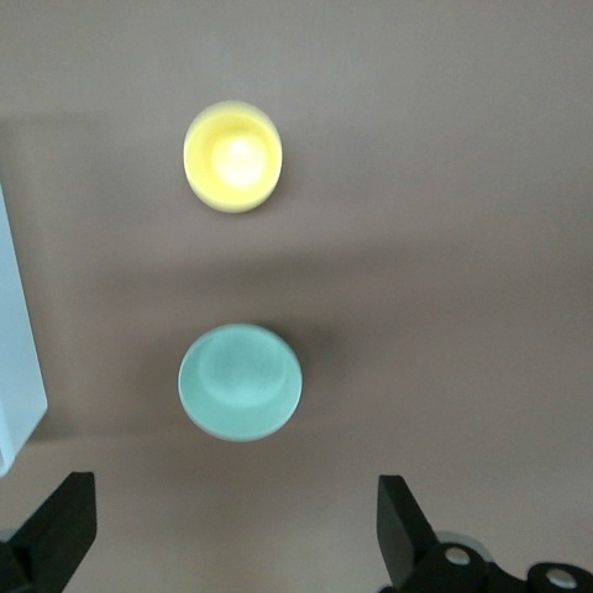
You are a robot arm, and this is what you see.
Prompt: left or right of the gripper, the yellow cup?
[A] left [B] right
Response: A

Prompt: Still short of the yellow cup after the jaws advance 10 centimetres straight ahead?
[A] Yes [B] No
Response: A

